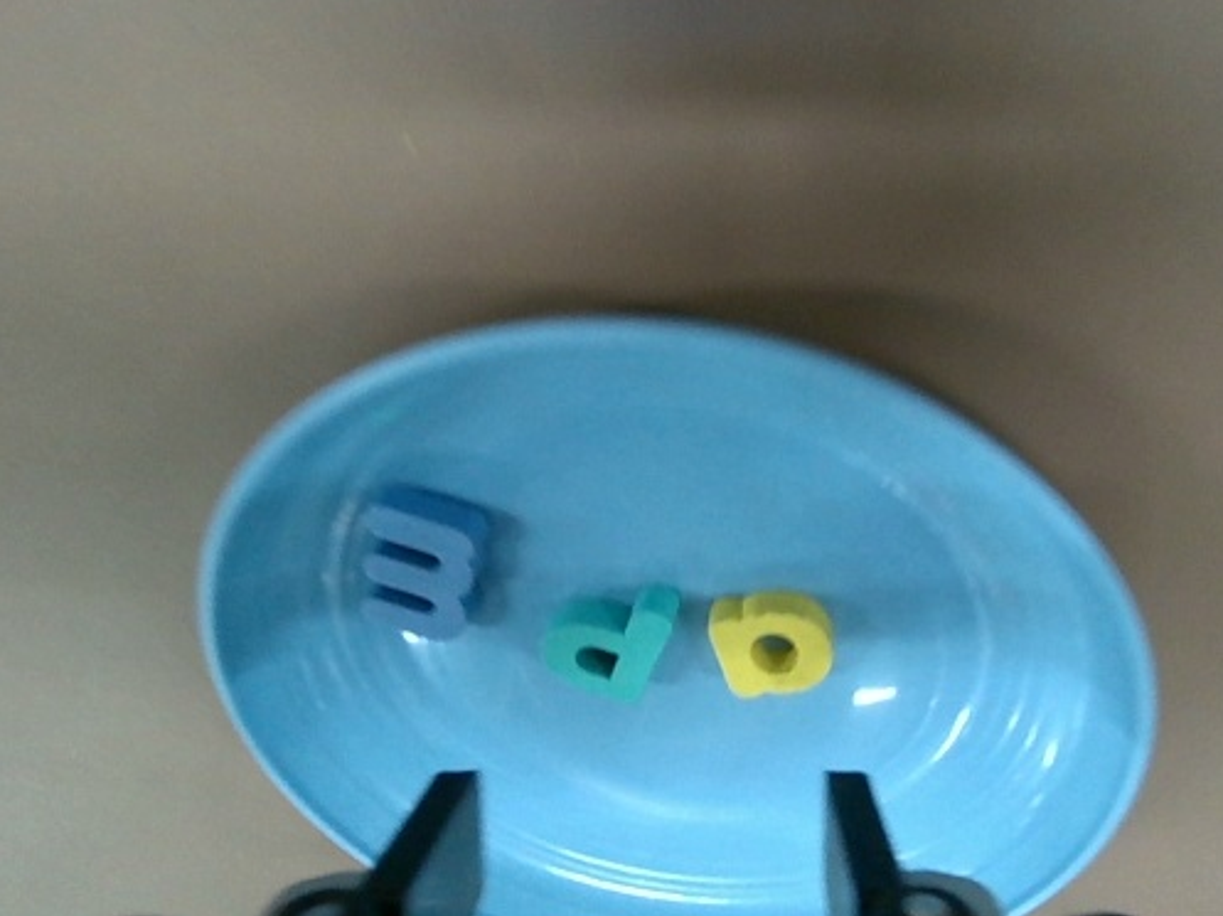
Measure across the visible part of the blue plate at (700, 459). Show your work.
Actual size ≈ 18.9 cm
Opposite edges: (211, 532), (1142, 765)
Size in the image = √((1142 - 211)² + (765 - 532)²) = 960 px
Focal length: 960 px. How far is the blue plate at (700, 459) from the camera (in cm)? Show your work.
Depth = focal length · actual size / size in the image = 960 · 18.9 / 960 = 18.9 cm
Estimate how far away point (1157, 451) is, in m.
0.180
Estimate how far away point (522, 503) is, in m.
0.196
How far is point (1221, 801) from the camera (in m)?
0.234
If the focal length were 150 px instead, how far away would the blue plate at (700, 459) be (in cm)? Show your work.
Depth = focal length · actual size / size in the image = 150 · 18.9 / 960 = 3.0 cm
